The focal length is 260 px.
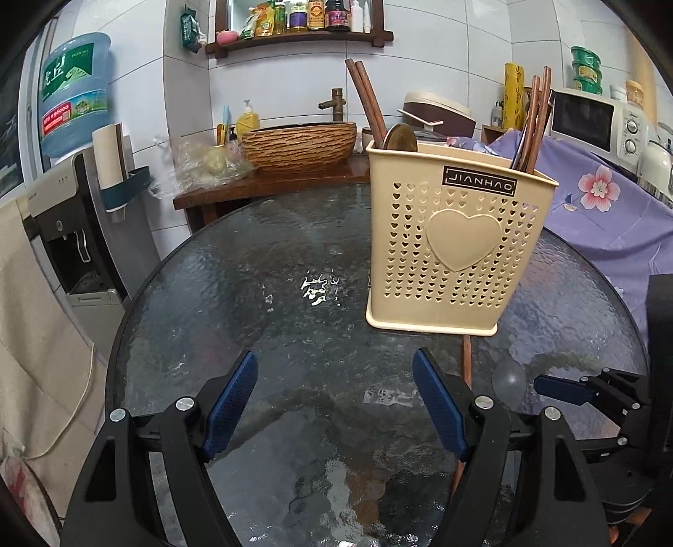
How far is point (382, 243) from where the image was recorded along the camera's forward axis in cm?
18.3

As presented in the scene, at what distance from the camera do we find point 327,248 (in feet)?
1.189

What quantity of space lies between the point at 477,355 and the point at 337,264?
20.0 cm

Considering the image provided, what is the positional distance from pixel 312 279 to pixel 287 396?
0.497 feet

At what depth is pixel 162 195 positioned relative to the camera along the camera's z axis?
624mm

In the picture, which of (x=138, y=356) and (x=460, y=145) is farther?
(x=460, y=145)

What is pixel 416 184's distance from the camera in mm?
150

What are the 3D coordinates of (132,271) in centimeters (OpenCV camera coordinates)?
(-65.3, -3.7, 63.8)

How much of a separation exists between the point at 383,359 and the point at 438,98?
100.7 centimetres

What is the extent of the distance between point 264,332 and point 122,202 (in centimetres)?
61.7

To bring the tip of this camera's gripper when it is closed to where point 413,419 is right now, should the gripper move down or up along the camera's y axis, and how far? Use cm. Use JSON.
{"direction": "down", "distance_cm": 6.5}

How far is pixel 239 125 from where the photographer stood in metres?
0.857

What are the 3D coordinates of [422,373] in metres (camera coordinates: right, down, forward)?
(0.037, 0.039, 0.103)

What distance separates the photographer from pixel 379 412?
171mm

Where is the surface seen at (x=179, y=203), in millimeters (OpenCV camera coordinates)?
(-478, -243, 657)

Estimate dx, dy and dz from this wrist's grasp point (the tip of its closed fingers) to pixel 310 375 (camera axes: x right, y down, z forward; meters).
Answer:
(-0.020, 0.040, 0.070)

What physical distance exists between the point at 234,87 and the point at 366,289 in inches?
43.09

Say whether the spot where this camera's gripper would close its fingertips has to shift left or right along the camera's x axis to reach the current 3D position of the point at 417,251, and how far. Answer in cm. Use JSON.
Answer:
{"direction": "right", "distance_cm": 6.0}

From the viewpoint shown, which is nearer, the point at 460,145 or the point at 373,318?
the point at 373,318

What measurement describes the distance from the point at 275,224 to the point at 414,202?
1.043 ft

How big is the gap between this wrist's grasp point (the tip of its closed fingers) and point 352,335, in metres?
0.104

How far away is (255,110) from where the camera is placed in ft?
2.918

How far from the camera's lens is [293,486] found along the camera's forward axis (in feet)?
0.417

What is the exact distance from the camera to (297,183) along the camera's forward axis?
666 millimetres

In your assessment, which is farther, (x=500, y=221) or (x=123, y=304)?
(x=123, y=304)

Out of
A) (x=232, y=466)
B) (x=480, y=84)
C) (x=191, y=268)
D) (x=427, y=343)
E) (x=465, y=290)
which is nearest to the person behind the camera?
(x=232, y=466)

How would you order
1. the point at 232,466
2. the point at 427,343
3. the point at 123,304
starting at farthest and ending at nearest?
the point at 123,304, the point at 427,343, the point at 232,466
